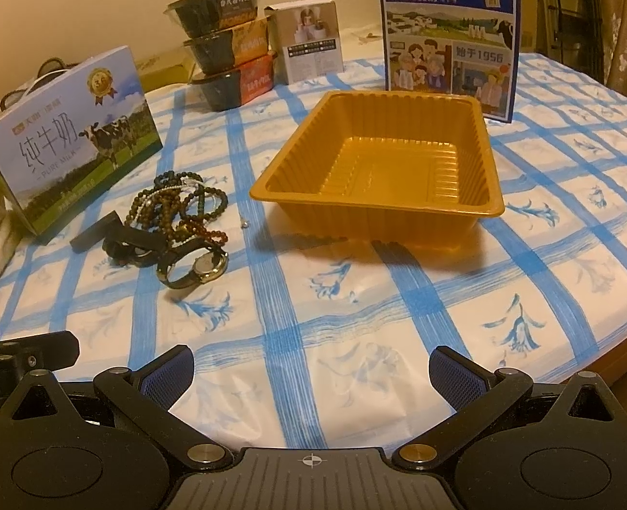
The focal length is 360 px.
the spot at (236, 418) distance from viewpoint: 22.0 centimeters
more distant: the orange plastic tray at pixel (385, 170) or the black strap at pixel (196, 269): the orange plastic tray
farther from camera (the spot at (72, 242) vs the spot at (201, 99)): the spot at (201, 99)
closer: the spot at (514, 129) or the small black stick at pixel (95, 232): the small black stick at pixel (95, 232)
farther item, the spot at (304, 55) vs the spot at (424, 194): the spot at (304, 55)
